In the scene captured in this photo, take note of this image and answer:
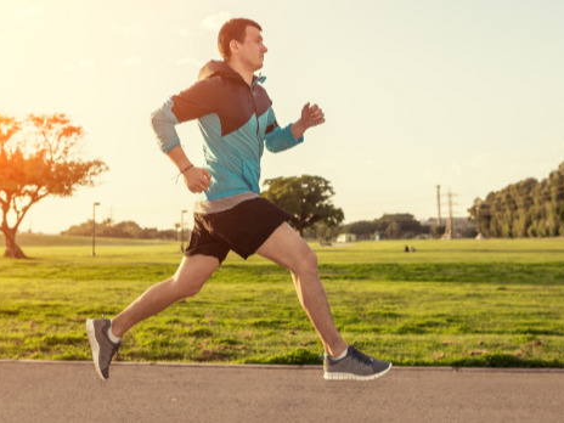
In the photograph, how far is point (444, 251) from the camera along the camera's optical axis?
56.6 metres

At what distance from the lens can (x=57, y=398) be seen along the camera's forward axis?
14.6 feet

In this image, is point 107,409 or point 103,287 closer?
point 107,409

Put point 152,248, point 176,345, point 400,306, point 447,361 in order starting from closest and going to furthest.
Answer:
point 447,361
point 176,345
point 400,306
point 152,248

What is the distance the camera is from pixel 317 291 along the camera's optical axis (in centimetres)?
385

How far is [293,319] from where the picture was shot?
36.1 ft

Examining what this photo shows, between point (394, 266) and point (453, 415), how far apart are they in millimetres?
25543

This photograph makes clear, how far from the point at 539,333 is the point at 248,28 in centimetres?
697

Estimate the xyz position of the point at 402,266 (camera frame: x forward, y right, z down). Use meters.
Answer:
(29.04, 4.83, 2.21)

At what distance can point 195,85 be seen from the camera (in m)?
3.68

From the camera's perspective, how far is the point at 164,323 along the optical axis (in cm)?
958

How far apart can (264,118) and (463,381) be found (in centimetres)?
226

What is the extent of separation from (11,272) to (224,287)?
12139mm

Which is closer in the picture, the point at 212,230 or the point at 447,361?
the point at 212,230

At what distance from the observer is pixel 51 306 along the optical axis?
1282 centimetres

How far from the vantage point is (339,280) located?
2283cm

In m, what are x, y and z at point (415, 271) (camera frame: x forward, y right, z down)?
(26.49, 4.85, 2.19)

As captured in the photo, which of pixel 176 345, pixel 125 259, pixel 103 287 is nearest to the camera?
pixel 176 345

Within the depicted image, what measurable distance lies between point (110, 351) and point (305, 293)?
1179mm

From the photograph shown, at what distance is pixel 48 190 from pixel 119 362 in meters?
40.2

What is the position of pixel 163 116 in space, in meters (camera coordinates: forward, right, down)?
(3.60, -0.59, -0.48)

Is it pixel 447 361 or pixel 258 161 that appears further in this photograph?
pixel 447 361

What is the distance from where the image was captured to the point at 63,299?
49.5ft
